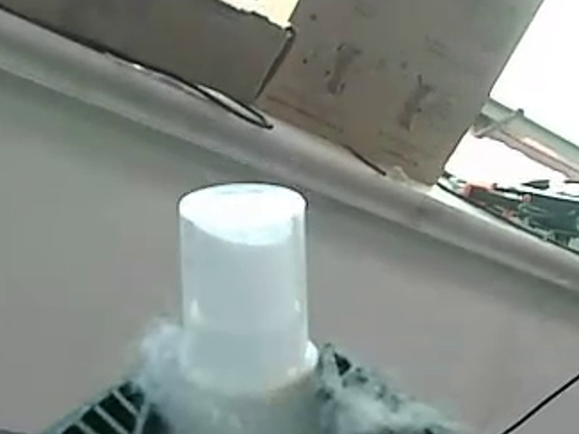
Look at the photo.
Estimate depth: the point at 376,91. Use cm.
Its depth is about 61 centimetres.
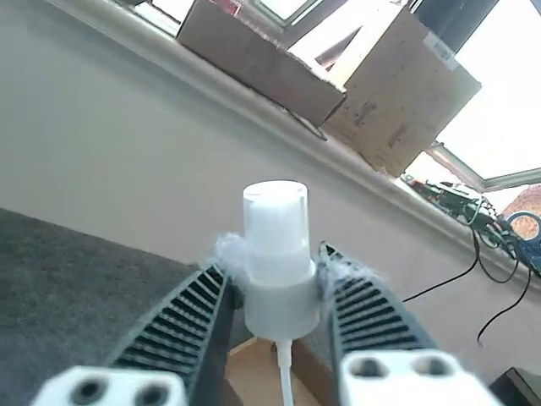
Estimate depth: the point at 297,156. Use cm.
Its depth is about 56 centimetres.
